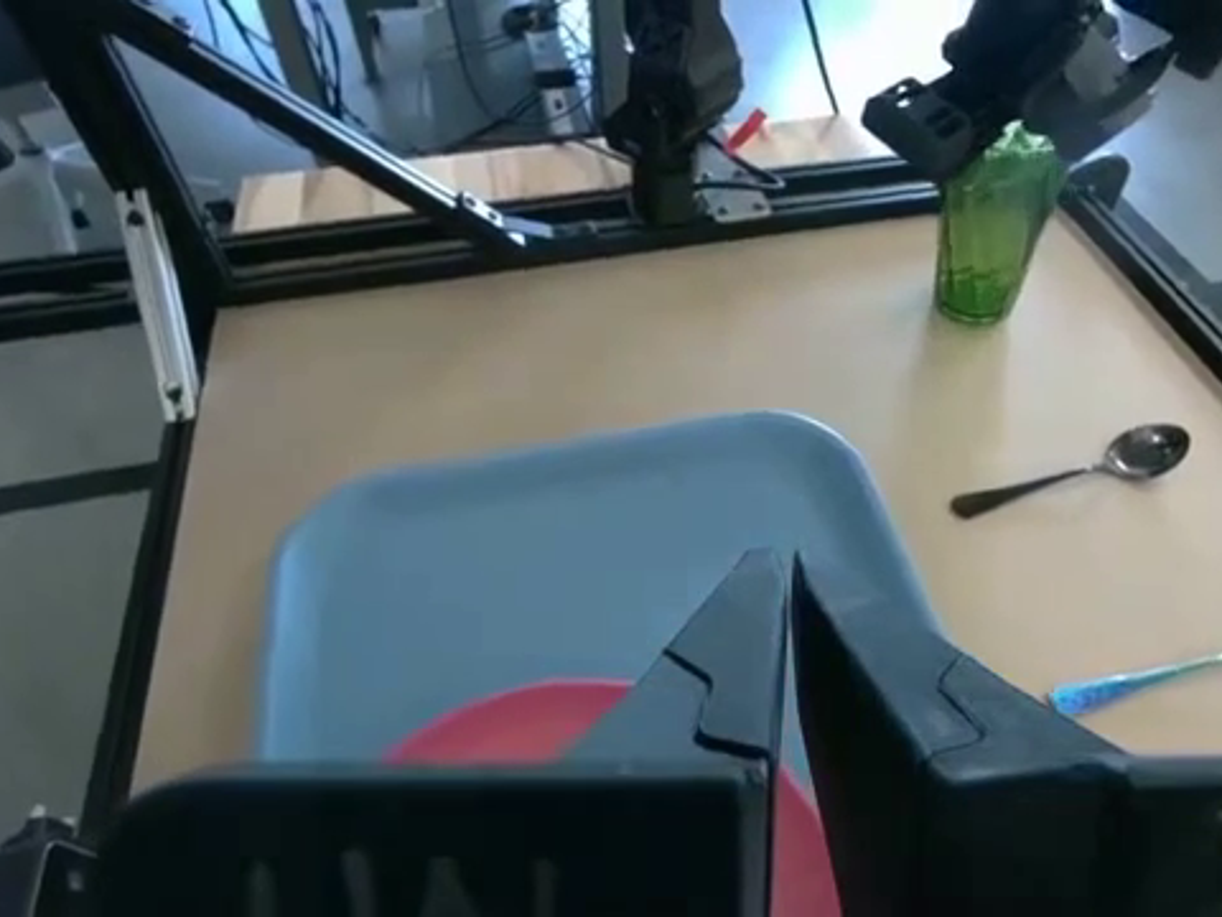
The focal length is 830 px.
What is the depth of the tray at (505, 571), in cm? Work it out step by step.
True span ≈ 35.0 cm
Edge pixels: (267, 643), (873, 493)
Span in pixels = √((873 - 267)² + (643 - 493)²) = 624 px
Depth = focal length · true span / span in pixels = 830 · 35.0 / 624 = 46.6 cm
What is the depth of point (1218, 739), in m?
0.437
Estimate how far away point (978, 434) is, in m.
0.578
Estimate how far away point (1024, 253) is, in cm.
60.6
